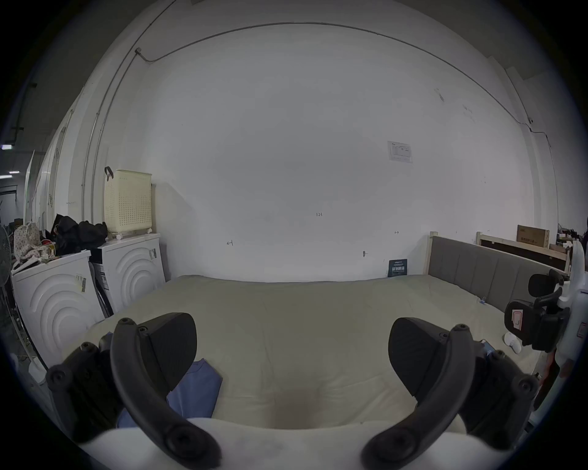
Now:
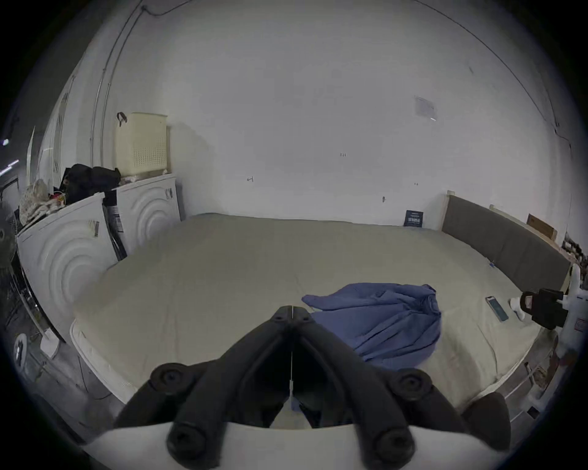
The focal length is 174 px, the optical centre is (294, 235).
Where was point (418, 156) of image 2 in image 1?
[396, 204]
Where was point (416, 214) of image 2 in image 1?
[400, 263]
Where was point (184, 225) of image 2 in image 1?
[167, 287]
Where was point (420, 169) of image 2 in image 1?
[399, 217]
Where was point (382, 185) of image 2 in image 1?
[361, 240]
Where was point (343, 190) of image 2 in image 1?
[322, 250]
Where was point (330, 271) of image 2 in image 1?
[302, 344]
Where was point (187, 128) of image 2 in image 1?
[171, 189]
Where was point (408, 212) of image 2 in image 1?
[391, 262]
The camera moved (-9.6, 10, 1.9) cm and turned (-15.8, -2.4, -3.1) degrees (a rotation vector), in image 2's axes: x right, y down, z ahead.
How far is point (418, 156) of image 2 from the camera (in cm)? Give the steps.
Match in image 1: (396, 204)
Lens distortion: too large to triangulate
Depth by eye ≈ 100.6 cm
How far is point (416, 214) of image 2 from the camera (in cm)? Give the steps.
Match in image 1: (400, 263)
Lens distortion: too large to triangulate
Depth by eye ≈ 117.9 cm
